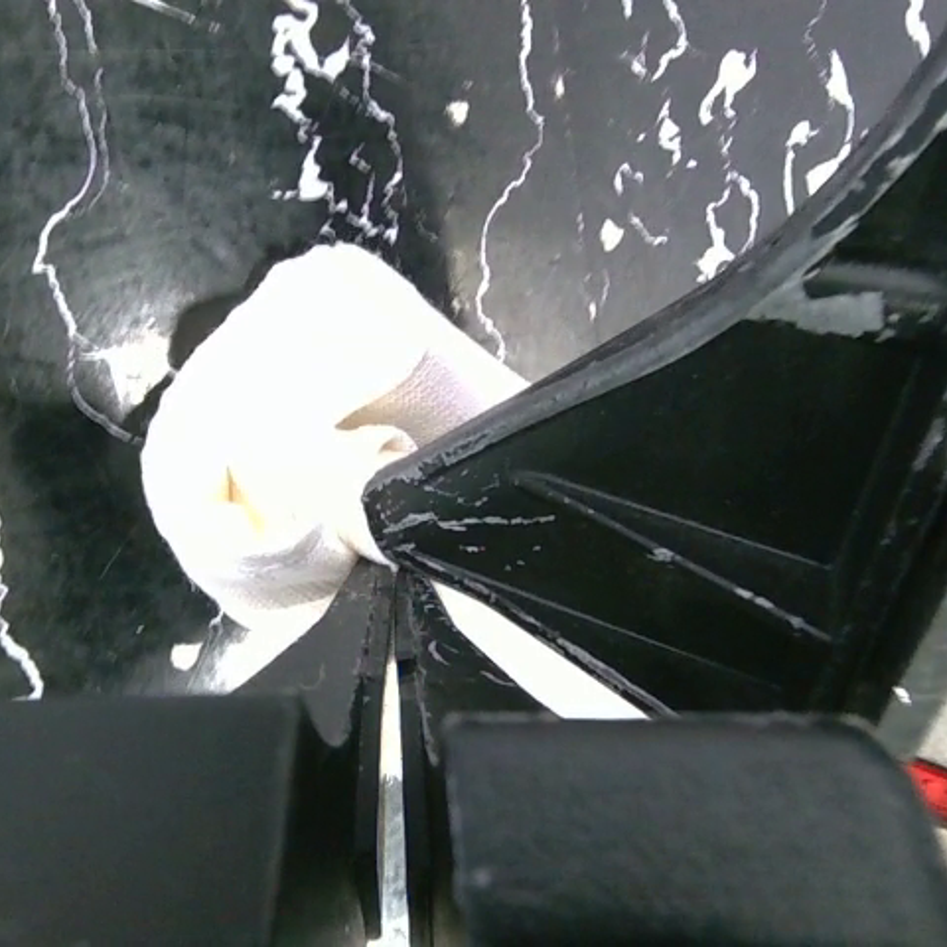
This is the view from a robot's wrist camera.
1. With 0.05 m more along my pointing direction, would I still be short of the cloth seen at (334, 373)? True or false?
False.
